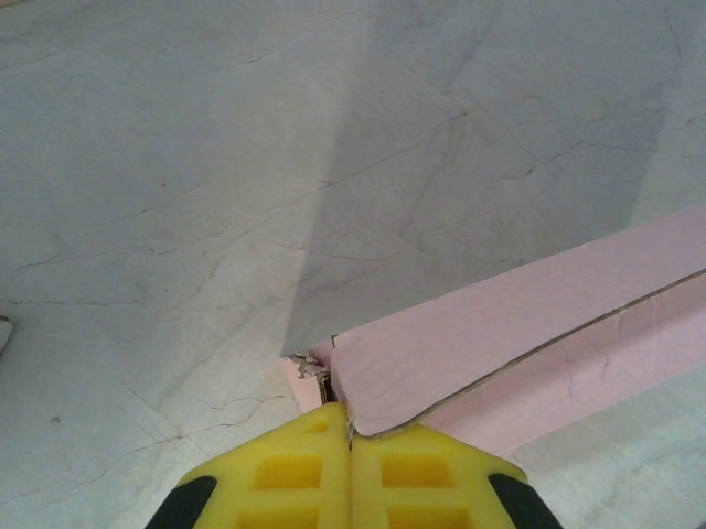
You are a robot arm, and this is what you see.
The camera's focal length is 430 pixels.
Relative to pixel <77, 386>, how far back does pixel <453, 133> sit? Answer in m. 0.061
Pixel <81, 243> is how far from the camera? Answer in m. 0.206
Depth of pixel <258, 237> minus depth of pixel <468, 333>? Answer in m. 0.133
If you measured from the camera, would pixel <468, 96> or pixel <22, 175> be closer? pixel <22, 175>
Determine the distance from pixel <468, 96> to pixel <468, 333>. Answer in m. 0.215
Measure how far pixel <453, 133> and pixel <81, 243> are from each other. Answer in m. 0.210
